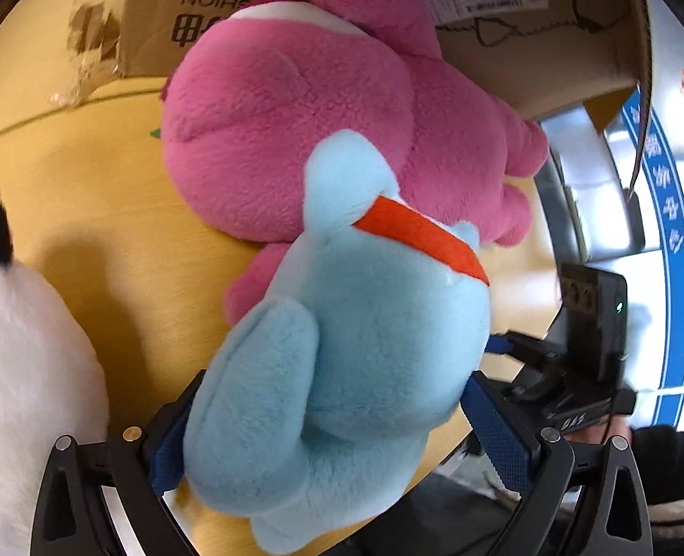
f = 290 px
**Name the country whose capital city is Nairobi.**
Kenya

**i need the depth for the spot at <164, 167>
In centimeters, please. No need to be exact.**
That's 15 cm.

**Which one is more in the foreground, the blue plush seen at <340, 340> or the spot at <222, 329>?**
The blue plush seen at <340, 340>, by the look of it.

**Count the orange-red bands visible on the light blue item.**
One

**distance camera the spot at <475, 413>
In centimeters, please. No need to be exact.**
10 cm, roughly.

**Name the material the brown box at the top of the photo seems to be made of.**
Cardboard

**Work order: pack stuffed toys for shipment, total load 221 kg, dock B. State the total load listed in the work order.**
The total load listed is 221 kg.

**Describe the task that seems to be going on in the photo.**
A gripper is picking up or handling a light blue plush toy.

